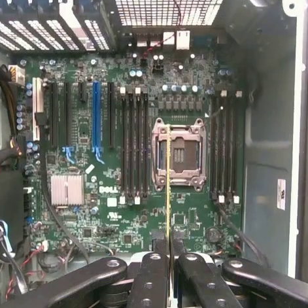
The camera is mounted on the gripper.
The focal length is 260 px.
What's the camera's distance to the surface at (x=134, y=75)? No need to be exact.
36 cm
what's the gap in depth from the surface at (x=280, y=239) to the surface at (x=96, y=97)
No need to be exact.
10 cm
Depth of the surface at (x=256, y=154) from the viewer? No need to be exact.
32 cm
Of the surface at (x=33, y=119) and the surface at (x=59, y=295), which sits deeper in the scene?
The surface at (x=33, y=119)
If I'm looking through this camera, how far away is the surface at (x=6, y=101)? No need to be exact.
34 cm
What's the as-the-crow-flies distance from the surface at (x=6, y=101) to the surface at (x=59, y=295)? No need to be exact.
34 cm
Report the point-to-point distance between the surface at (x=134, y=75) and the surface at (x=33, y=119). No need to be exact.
16 cm
